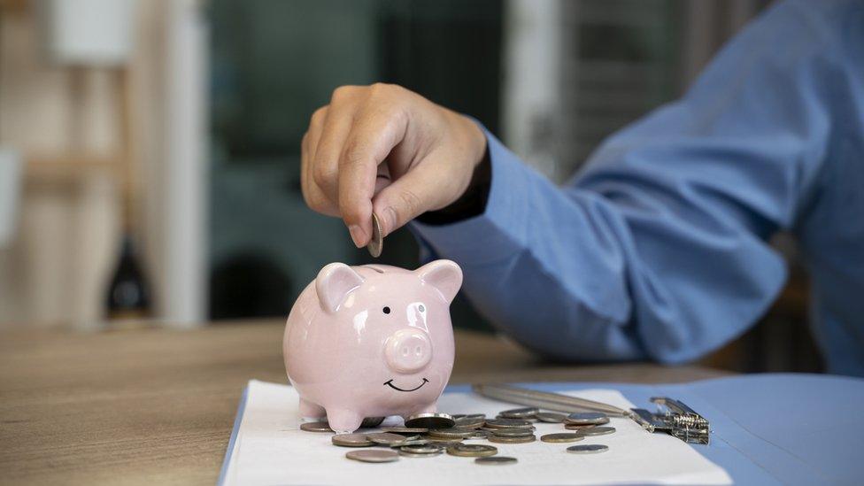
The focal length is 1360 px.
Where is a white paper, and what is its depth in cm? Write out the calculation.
Position in the image: (536, 466)
Edges: (235, 444), (730, 480)
Apparent span = sqrt((730 - 235)**2 + (480 - 444)**2) = 496 px
Real span ~ 24.7 cm
Depth = focal length * real span / apparent span = 1360 * 24.7 / 496 = 67.7 cm
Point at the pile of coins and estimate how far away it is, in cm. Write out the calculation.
Position in the image: (467, 428)
Edges: (303, 428), (613, 428)
Apparent span = 613 - 303 = 310 px
Real span ~ 16.8 cm
Depth = focal length * real span / apparent span = 1360 * 16.8 / 310 = 73.7 cm
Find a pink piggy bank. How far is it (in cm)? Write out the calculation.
Position in the image: (371, 342)
Edges: (298, 393), (461, 278)
Apparent span = sqrt((461 - 298)**2 + (393 - 278)**2) = 199 px
Real span ~ 11.4 cm
Depth = focal length * real span / apparent span = 1360 * 11.4 / 199 = 77.9 cm
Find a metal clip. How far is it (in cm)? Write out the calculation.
Position in the image: (675, 420)
Edges: (634, 408), (710, 431)
Apparent span = sqrt((710 - 634)**2 + (431 - 408)**2) = 79 px
Real span ~ 4.3 cm
Depth = focal length * real span / apparent span = 1360 * 4.3 / 79 = 74.0 cm
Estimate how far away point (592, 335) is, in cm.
108.0
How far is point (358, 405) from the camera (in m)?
0.764
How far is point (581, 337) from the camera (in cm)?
107.8
